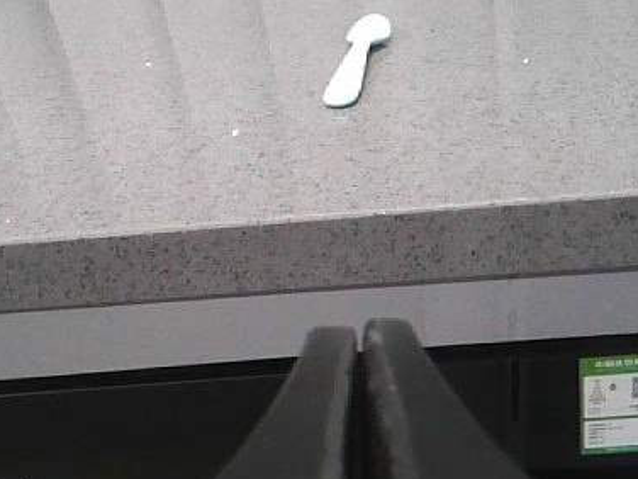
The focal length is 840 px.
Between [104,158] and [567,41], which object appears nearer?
[104,158]

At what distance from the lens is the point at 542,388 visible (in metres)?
0.451

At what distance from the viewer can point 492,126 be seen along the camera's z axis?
1.516 feet

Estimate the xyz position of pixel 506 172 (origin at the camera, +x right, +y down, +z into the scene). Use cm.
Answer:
(9.2, -3.3, 41.1)

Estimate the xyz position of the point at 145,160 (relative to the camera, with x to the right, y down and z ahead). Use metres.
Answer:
(-0.099, -0.045, 0.483)

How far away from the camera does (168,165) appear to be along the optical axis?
18.64 inches

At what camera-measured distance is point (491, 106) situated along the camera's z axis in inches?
19.21

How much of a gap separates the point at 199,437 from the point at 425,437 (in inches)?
16.10

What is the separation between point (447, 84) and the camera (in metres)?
0.529

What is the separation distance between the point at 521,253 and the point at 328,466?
32.9 centimetres

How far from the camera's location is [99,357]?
0.458 meters

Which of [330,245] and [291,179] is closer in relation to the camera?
[330,245]

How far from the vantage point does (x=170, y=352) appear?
453mm

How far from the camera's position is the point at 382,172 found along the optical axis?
430mm

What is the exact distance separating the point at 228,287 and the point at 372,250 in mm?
75

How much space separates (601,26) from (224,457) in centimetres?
38.8

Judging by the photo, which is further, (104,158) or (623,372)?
(104,158)

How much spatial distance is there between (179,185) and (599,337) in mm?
231

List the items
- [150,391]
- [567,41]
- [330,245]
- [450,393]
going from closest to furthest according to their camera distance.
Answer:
[450,393], [330,245], [150,391], [567,41]

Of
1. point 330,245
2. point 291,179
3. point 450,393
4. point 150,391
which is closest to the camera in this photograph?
point 450,393

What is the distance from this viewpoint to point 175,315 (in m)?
0.440

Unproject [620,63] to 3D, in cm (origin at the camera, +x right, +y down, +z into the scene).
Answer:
(18.9, -11.0, 52.2)

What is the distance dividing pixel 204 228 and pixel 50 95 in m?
0.262
